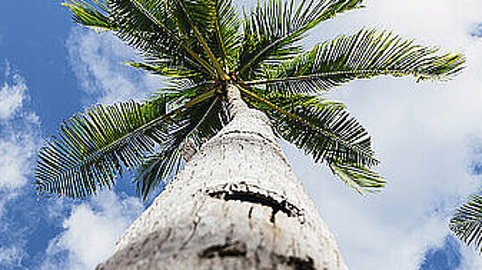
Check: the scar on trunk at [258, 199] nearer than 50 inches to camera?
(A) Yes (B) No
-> A
